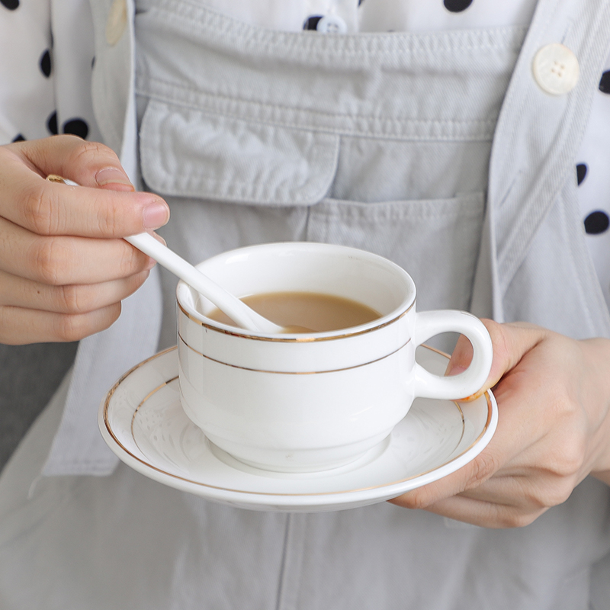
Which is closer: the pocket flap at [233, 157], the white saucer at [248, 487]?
The white saucer
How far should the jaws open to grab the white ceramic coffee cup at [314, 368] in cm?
7.6cm
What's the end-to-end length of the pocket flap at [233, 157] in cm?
9.7cm
